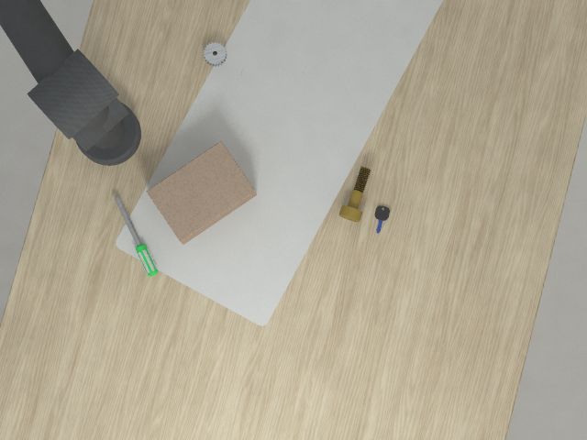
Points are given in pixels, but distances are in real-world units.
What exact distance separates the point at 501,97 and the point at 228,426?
59.8cm

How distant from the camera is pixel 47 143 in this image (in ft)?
8.303

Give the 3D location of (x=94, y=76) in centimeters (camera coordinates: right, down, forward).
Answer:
(-21.4, -15.4, 132.5)

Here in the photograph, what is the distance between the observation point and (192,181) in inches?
66.11

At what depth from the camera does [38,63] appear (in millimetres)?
1346

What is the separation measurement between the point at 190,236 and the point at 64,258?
0.186 metres

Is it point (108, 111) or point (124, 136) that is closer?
point (108, 111)

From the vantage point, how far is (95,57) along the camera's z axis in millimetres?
1749

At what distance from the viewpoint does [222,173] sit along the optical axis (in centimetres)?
168.0

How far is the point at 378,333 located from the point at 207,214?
11.38 inches

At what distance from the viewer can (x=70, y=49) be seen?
136.1 cm

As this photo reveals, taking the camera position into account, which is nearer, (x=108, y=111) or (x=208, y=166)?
(x=108, y=111)

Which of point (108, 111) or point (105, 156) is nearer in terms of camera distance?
point (108, 111)

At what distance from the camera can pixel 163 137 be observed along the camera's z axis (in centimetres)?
173.9

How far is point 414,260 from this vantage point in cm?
172.4

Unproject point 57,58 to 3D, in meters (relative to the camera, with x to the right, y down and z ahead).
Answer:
(-0.256, -0.176, 1.342)

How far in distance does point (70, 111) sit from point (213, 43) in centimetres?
45.0
